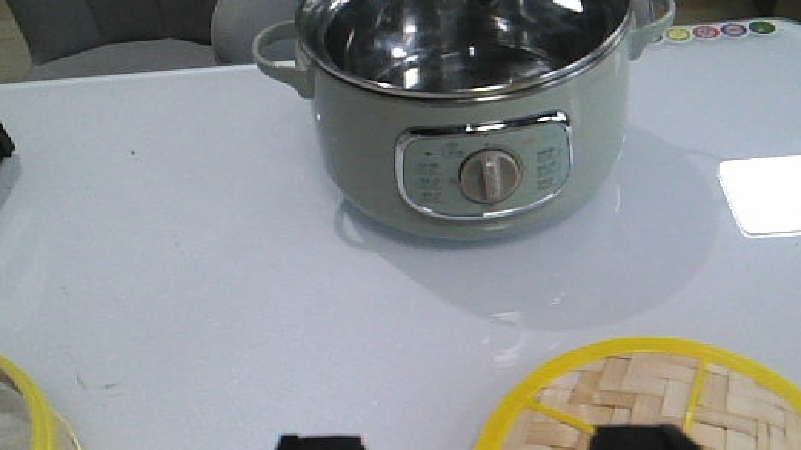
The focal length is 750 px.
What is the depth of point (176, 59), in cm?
137.3
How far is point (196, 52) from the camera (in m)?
1.381
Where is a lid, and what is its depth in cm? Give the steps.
Position in the image: (521, 14)
Edges: (297, 13), (628, 13)
Size in the image = 628 - 297 = 331 px
Physical size: about 23.2 cm
Depth = focal length * physical size / size in the image = 750 * 23.2 / 331 = 52.6 cm
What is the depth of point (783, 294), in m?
0.531
